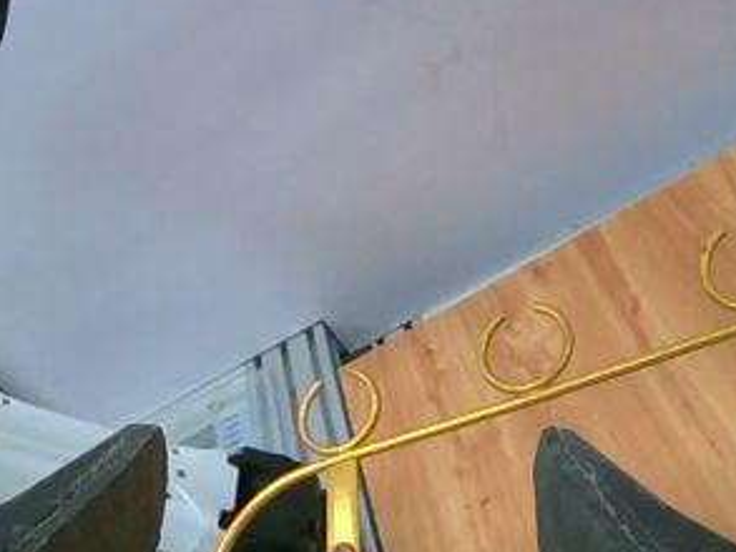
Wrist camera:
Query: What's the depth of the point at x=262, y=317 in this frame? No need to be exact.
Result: 95 cm
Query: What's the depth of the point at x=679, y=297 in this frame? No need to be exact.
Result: 76 cm
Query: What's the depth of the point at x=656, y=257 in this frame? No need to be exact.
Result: 80 cm
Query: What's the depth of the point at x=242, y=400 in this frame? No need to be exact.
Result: 94 cm
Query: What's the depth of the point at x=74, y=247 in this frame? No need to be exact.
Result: 86 cm
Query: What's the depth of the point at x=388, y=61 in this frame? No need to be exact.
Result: 81 cm
